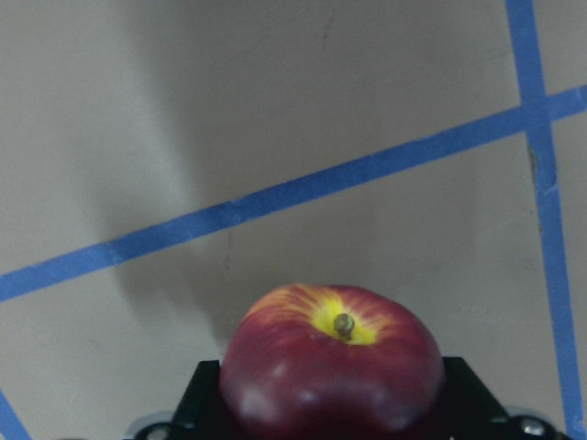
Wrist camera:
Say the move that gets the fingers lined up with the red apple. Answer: Left 0.004 m; up 0.024 m
